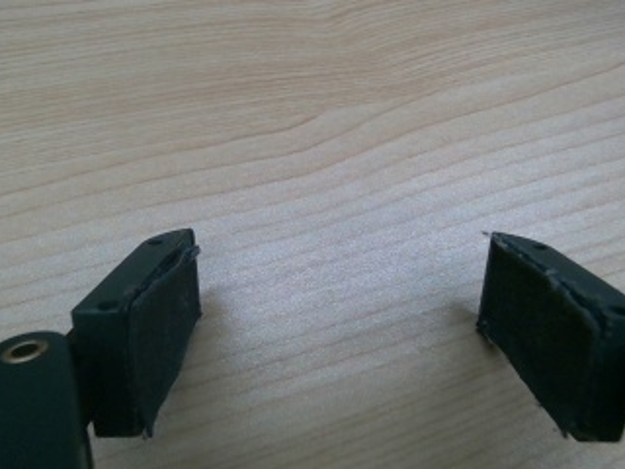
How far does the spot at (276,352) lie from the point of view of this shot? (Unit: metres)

Approximately 0.105m.

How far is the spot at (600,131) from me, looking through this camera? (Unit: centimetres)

It's about 14.3cm away.

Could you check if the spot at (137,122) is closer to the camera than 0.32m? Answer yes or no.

yes

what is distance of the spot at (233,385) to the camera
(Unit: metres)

About 0.101m.

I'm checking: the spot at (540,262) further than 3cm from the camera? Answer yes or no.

yes

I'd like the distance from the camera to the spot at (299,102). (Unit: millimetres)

It's 144mm away.

